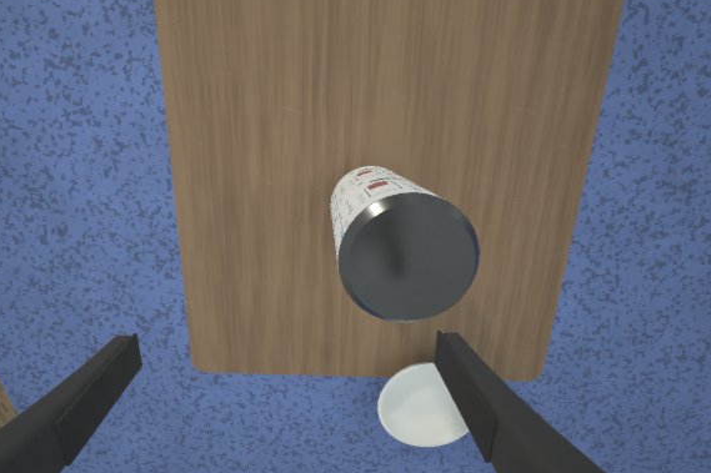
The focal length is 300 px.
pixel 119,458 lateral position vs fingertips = left: 20.7 cm
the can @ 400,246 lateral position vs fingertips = right: 4.9 cm
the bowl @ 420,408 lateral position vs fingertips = right: 11.7 cm
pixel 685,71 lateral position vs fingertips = right: 29.2 cm
